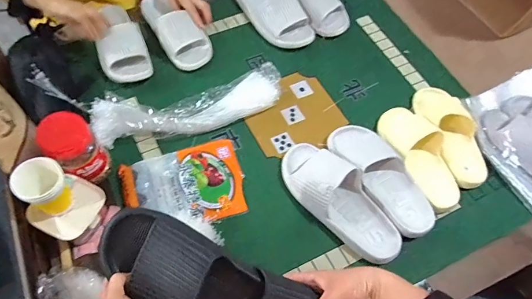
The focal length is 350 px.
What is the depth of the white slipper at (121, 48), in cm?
84.5
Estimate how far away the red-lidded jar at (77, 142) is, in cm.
66.0
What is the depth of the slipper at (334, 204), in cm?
69.3
